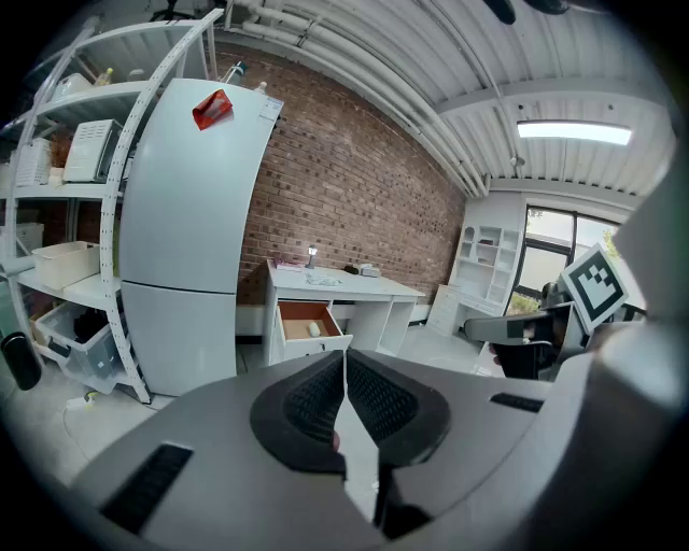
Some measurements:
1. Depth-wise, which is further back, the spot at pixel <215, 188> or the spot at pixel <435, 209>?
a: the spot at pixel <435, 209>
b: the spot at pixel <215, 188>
a: the spot at pixel <435, 209>
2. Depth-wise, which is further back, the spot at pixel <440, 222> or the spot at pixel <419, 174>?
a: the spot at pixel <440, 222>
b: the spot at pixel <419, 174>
a: the spot at pixel <440, 222>
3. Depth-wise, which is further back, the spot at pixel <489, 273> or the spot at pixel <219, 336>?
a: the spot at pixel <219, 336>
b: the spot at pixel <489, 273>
b: the spot at pixel <489, 273>
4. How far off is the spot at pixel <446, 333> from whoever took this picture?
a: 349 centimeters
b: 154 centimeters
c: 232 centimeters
c: 232 centimeters
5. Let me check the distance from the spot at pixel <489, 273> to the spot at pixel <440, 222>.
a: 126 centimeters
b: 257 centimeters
a: 126 centimeters
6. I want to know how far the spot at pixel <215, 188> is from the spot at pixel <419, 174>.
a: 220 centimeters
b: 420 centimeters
a: 220 centimeters
